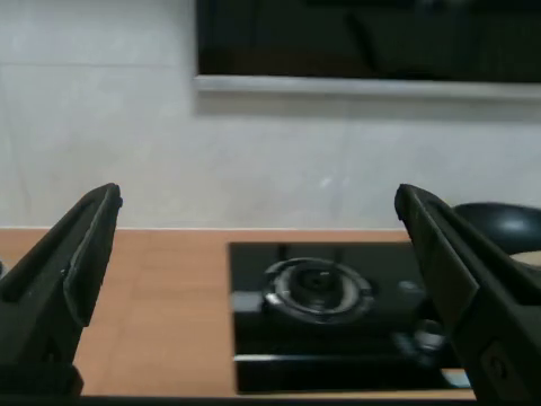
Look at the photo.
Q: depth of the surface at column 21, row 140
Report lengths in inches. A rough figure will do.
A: About 32 in
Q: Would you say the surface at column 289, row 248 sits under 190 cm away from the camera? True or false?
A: True
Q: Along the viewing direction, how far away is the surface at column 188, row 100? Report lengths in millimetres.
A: About 822 mm
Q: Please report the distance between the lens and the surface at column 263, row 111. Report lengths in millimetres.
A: About 857 mm
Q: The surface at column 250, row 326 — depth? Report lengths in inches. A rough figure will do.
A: About 26 in
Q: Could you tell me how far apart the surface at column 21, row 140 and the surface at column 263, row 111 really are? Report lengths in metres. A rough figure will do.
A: About 0.57 m
